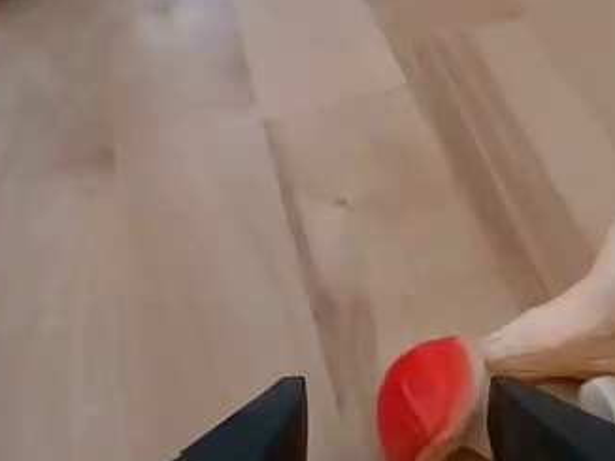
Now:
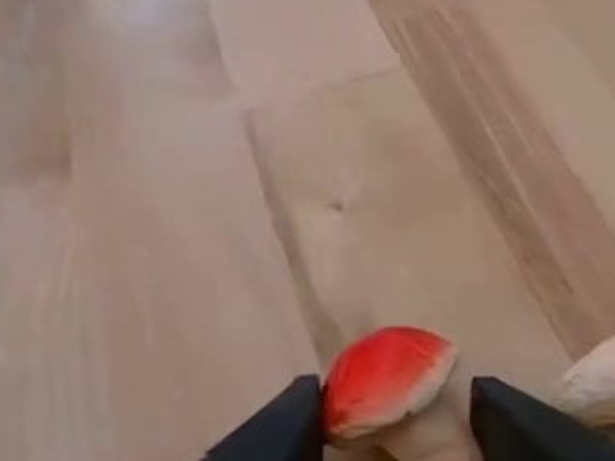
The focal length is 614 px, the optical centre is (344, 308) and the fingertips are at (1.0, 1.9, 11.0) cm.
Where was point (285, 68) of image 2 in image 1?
[304, 86]
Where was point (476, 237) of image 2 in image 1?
[460, 231]
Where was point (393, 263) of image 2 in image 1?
[387, 253]
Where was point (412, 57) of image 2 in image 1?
[416, 78]
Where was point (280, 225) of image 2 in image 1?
[291, 219]
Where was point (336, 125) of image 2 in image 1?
[346, 135]
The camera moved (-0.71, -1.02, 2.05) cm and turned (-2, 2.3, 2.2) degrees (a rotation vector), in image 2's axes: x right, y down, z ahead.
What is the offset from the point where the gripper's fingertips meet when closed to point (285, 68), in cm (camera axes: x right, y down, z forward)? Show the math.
Match in image 1: (304, 86)
Lens distortion: small
Without the rotation = (304, 86) rotated by (2, -2.3, -2.2) degrees = (269, 63)
Shift in x = 269 - 285 = -16 px
Pixels from centre = 269 - 344 = -75 px
Depth = (focal length * move right - pixels from centre * move ahead) / shift = (614 * (-0.71) - (-75) * 2.05) / (-16) = (-435.94 - (-153.75)) / (-16) = -282.19 / (-16) = 17.6 cm
Right of the camera = (x - centre x) * depth / focal length = (285 - 344) * 17.6 / 614 = -1.7 cm
Down from the camera = (y - centre y) * depth / focal length = (68 - 308) * 17.6 / 614 = -6.9 cm
Offset = (right, down, depth) - fingertips = (-1.7, -6.9, 17.6) - (1.0, 1.9, 11.0) = (-2.7, -8.8, 6.6) cm
Between the fingers? no
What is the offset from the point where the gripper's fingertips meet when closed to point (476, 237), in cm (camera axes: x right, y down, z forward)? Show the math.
Match in image 1: (460, 231)
Lens distortion: small
Without the rotation = (460, 231) rotated by (2, -2.3, -2.2) degrees = (432, 206)
Shift in x = 432 - 476 = -44 px
Pixels from centre = 432 - 344 = 88 px
Depth = (focal length * move right - pixels from centre * move ahead) / shift = (614 * (-0.71) - 88 * 2.05) / (-44) = (-435.94 - 180.4) / (-44) = -616.34 / (-44) = 14.0 cm
Right of the camera = (x - centre x) * depth / focal length = (476 - 344) * 14.0 / 614 = 3.0 cm
Down from the camera = (y - centre y) * depth / focal length = (237 - 308) * 14.0 / 614 = -1.6 cm
Offset = (right, down, depth) - fingertips = (3.0, -1.6, 14.0) - (1.0, 1.9, 11.0) = (2.0, -3.5, 3.0) cm
Between the fingers? no
